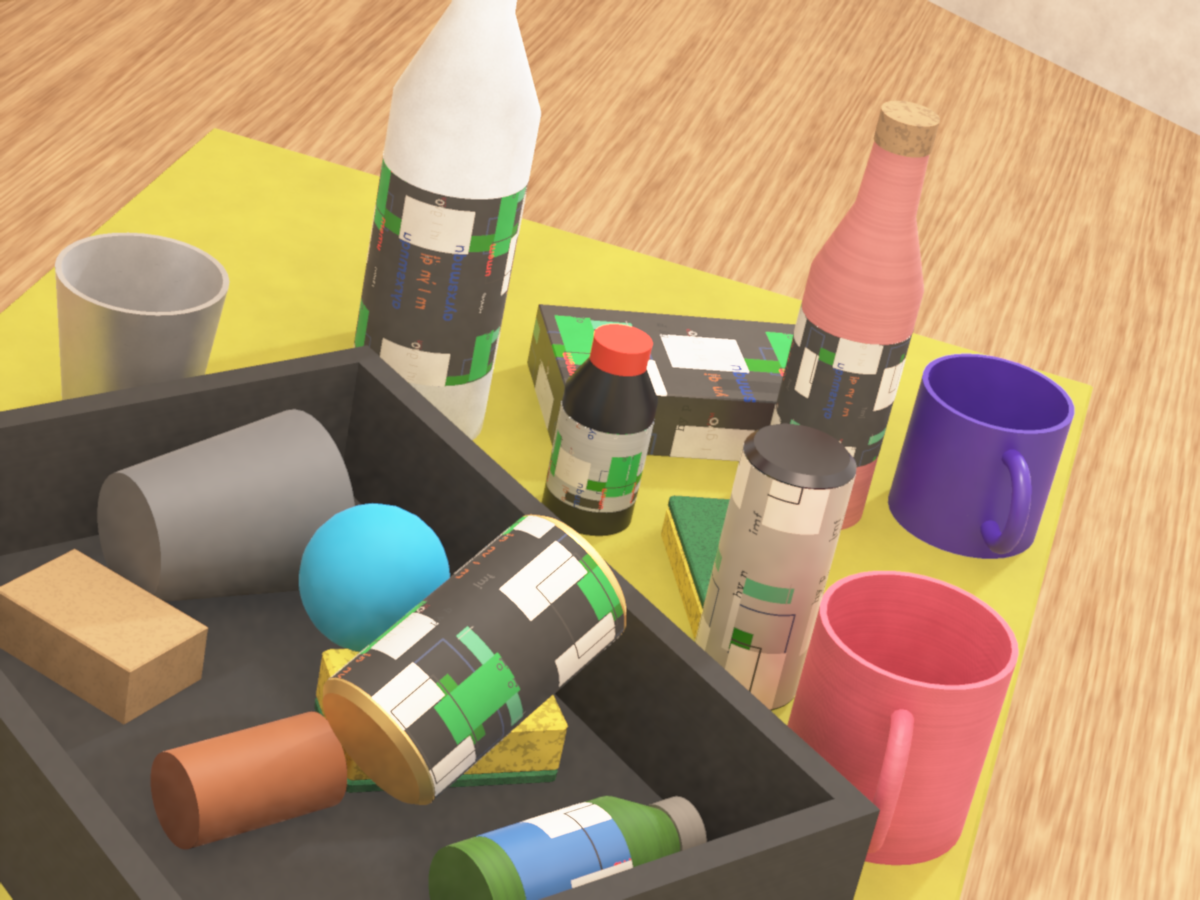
The vector from the bottle at pixel [603, 434] to the mug at pixel [978, 464] has a length of 0.7 ft.
Straight-line distance, the spot at [890, 90] to the spot at [759, 251]: 2.3 ft.
Between the spot at [90, 451] and the cylinder at pixel [247, 780], the one lying at greater depth is the spot at [90, 451].
The distance between the lens and the spot at [1129, 455] is 10.7 ft.
The picture puts the mug at pixel [978, 464] at a depth of 4.6 ft.
